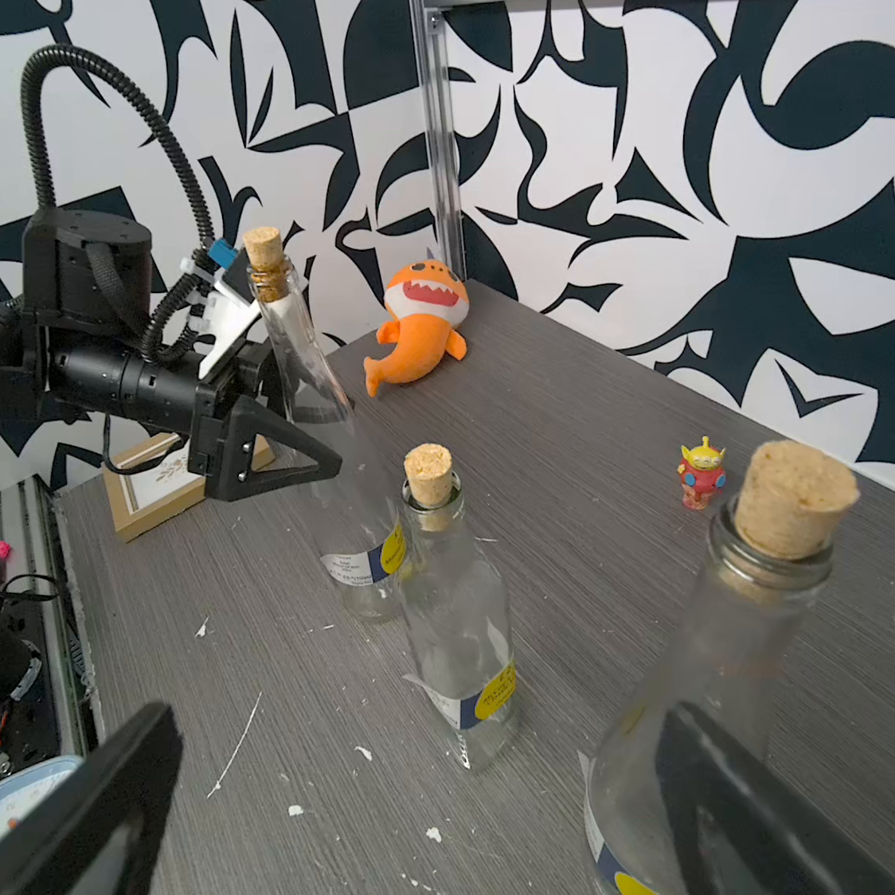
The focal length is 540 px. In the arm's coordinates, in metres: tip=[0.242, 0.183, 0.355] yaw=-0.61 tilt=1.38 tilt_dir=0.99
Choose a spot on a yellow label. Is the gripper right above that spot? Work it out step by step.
Yellow label: at (494, 693)
Spot straight below the gripper: below the picture
Offset right in the picture ≈ 0.006 m
Offset up in the picture ≈ 0.126 m
Picture right, in the arm's axes = (cos(yaw), sin(yaw)) = (cos(-0.61), sin(-0.61)) = (0.820, -0.573)
Picture up, in the arm's axes = (-sin(yaw), cos(yaw)) = (0.573, 0.820)
Move = offset right · picture right + offset up · picture up = 0.006 · (0.820, -0.573) + 0.126 · (0.573, 0.820) = (0.077, 0.100) m
Target = tip + move = (0.242, 0.183) + (0.077, 0.100) = (0.319, 0.283) m
Distance to move = √(0.077² + 0.100²) = 0.126 m
Lined up (within 0.02 m)? 0.126 ≥ 0.02, so no
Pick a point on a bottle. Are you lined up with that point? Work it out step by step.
Bottle: at (713, 678)
Spot straight below the gripper: below the picture
Offset right in the picture ≈ 0.078 m
Offset up in the picture ≈ 0.042 m
Picture right, in the arm's axes = (cos(yaw), sin(yaw)) = (cos(-0.61), sin(-0.61)) = (0.820, -0.573)
Picture up, in the arm's axes = (-sin(yaw), cos(yaw)) = (0.573, 0.820)
Move = offset right · picture right + offset up · picture up = 0.078 · (0.820, -0.573) + 0.042 · (0.573, 0.820) = (0.088, -0.010) m
Target = tip + move = (0.242, 0.183) + (0.088, -0.010) = (0.330, 0.173) m
Distance to move = √(0.088² + (-0.010)²) = 0.089 m
Lined up (within 0.02 m)? 0.089 ≥ 0.02, so no
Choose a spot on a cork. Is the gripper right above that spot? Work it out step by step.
Cork: at (798, 498)
Spot straight below the gripper: below the picture
Offset right in the picture ≈ 0.085 m
Offset up in the picture ≈ 0.044 m
Picture right, in the arm's axes = (cos(yaw), sin(yaw)) = (cos(-0.61), sin(-0.61)) = (0.820, -0.573)
Picture up, in the arm's axes = (-sin(yaw), cos(yaw)) = (0.573, 0.820)
Move = offset right · picture right + offset up · picture up = 0.085 · (0.820, -0.573) + 0.044 · (0.573, 0.820) = (0.095, -0.013) m
Target = tip + move = (0.242, 0.183) + (0.095, -0.013) = (0.337, 0.170) m
Distance to move = √(0.095² + (-0.013)²) = 0.096 m
Lined up (within 0.02 m)? 0.096 ≥ 0.02, so no
